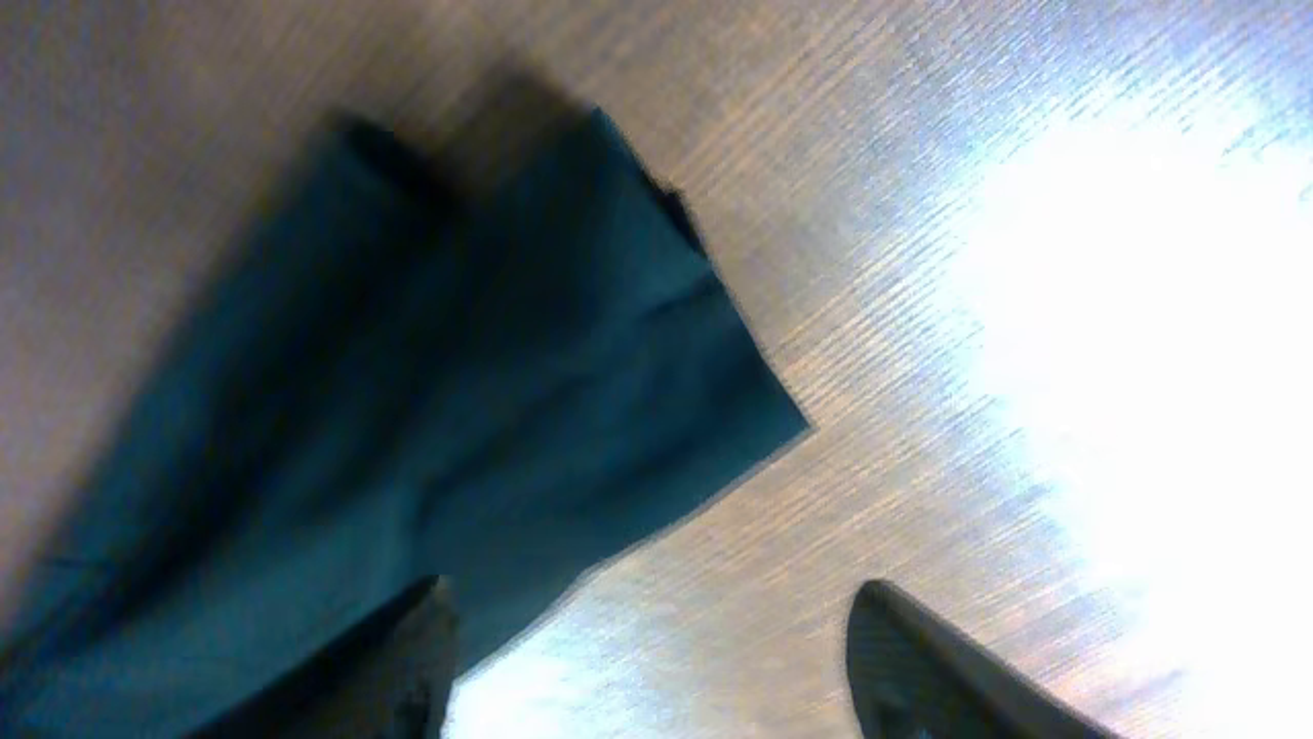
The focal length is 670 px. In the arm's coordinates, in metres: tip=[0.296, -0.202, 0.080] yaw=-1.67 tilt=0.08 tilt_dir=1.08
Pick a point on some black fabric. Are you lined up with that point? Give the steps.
Black fabric: at (462, 391)
Where the gripper would land: (675, 371)
Error right in the image ≈ -0.058 m
Error up in the image ≈ -0.008 m
Image right, in the arm's axes = (cos(yaw), sin(yaw)) = (cos(-1.67), sin(-1.67)) = (-0.099, -0.995)
Image up, in the arm's axes = (-sin(yaw), cos(yaw)) = (0.995, -0.099)
Move = error right × image right + error up × image up = -0.058 × (-0.099, -0.995) + (-0.008) × (0.995, -0.099) = (-0.002, 0.059) m
Target = tip + move = (0.296, -0.202) + (-0.002, 0.059) = (0.294, -0.143) m
Distance to move = √((-0.002)² + 0.059²) = 0.059 m
Lined up (within 0.02 m)? 0.059 ≥ 0.02, so no
